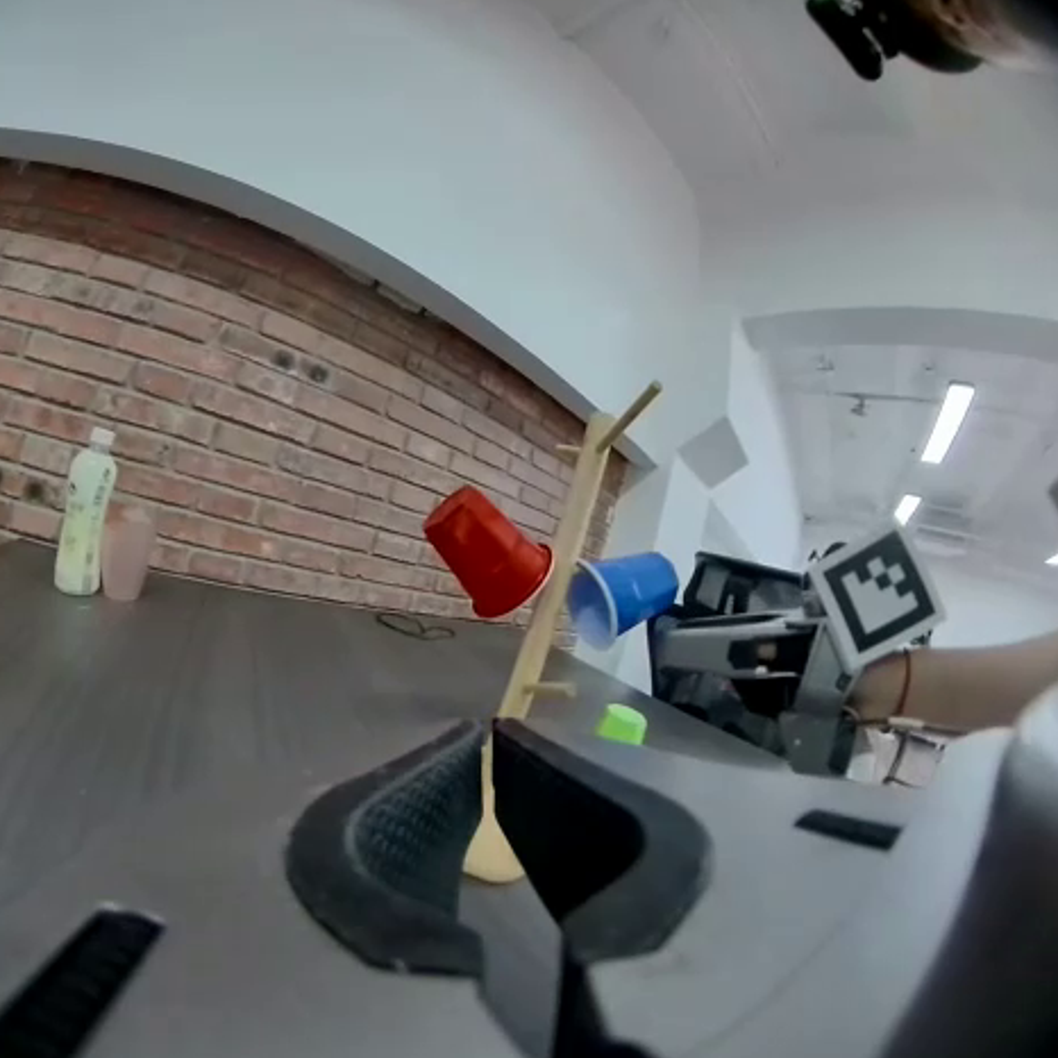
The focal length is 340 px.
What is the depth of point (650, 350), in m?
1.005
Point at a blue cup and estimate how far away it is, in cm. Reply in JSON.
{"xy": [616, 595], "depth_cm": 22.8}
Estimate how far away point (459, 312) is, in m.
0.645
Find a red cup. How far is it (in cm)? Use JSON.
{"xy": [500, 566], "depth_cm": 22.0}
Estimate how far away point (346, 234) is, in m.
0.464
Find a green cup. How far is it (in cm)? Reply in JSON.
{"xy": [620, 725], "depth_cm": 33.3}
